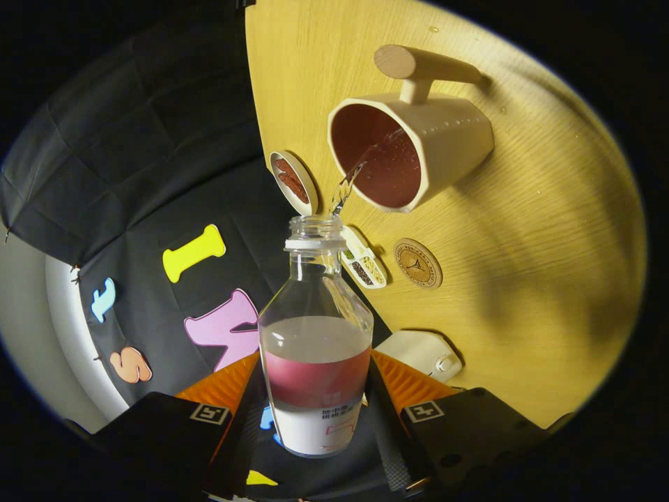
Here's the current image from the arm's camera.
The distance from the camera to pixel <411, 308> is 0.433 metres.
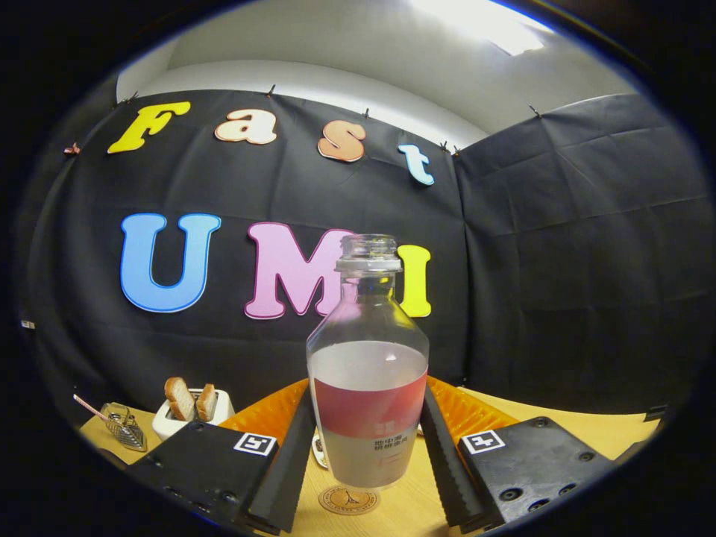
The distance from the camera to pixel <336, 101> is 0.986 metres.
